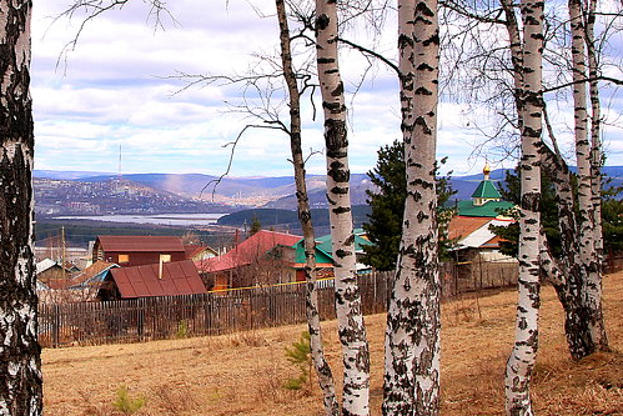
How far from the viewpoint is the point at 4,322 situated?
3350 mm

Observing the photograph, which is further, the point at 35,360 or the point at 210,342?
the point at 210,342

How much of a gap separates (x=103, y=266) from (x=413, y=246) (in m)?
61.3

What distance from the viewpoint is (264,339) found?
2145cm

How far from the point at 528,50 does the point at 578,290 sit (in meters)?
4.21

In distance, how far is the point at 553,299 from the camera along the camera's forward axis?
2295 cm

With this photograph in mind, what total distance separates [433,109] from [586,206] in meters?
5.51

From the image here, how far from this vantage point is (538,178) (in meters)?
6.66

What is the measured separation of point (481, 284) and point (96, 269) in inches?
1566

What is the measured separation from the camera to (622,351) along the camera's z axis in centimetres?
1085

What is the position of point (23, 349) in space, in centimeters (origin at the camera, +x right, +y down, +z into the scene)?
(-116, 57, 340)

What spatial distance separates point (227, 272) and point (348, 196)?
1786 inches

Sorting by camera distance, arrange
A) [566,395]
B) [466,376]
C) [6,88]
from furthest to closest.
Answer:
[466,376] → [566,395] → [6,88]

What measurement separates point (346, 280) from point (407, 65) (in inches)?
81.5

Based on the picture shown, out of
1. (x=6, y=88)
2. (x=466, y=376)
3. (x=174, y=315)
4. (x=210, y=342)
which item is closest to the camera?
(x=6, y=88)

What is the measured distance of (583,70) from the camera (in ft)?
32.2

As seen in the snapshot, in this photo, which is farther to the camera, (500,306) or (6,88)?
(500,306)

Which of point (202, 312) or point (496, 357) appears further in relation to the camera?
point (202, 312)

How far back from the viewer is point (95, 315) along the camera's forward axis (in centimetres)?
2627

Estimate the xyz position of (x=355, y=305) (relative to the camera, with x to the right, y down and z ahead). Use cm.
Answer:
(25, 60, 569)

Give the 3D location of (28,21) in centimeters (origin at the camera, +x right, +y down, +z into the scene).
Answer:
(-116, -76, 338)

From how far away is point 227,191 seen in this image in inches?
396

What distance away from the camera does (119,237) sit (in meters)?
59.2
